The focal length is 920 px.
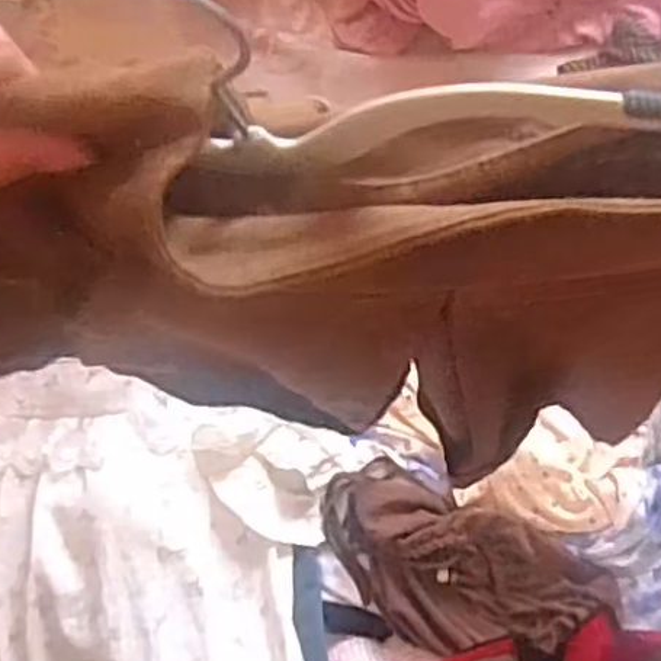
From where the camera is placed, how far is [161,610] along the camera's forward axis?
93.1 cm

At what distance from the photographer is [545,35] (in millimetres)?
1081

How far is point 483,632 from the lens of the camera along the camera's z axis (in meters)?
0.919

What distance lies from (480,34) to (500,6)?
0.041 meters

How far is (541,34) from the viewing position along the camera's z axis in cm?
107.6

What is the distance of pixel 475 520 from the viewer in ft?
2.953

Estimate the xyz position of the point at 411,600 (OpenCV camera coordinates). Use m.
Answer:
(0.084, 0.258, 0.920)

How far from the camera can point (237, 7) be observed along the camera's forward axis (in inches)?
45.79

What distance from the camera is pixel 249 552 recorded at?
0.965m

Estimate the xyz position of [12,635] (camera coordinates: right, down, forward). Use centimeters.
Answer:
(-28.3, 27.5, 94.5)

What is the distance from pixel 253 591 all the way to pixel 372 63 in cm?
62.8

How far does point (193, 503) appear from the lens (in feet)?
3.121

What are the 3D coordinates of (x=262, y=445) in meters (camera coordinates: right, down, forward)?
(-0.062, 0.112, 0.965)

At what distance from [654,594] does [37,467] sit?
1.981ft

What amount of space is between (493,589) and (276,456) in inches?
9.87

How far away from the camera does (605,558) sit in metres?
0.864
